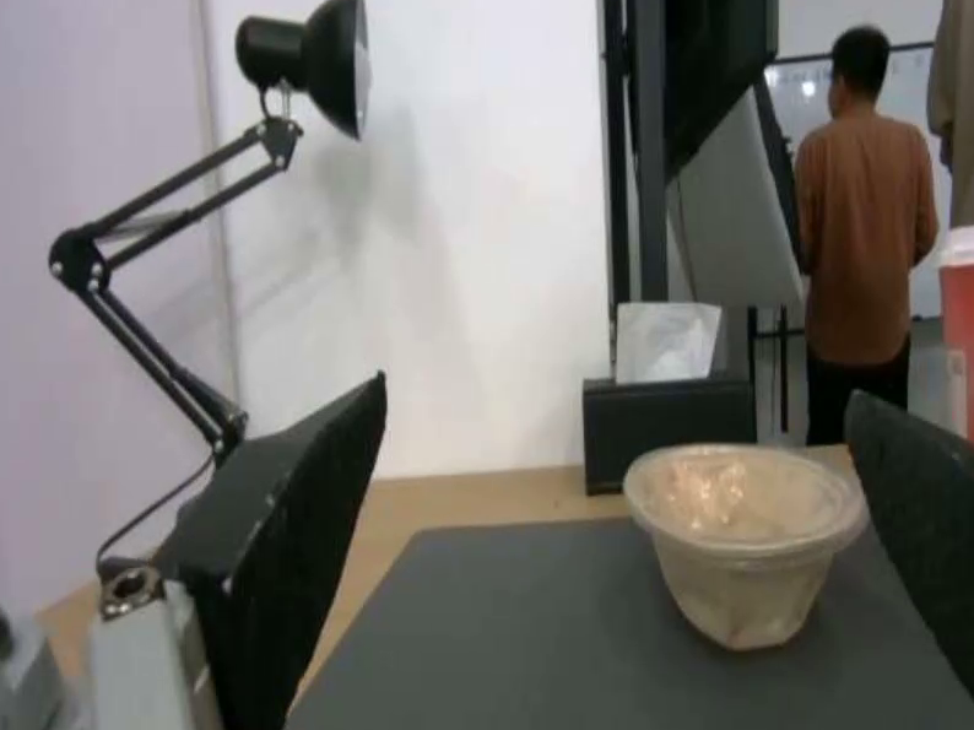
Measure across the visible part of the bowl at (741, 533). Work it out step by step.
True size ≈ 15.6 cm
Opposite edges: (633, 464), (822, 584)
Apparent size = √((822 - 633)² + (584 - 464)²) = 224 px
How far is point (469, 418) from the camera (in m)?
0.837
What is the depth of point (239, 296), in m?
0.831
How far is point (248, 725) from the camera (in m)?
0.087
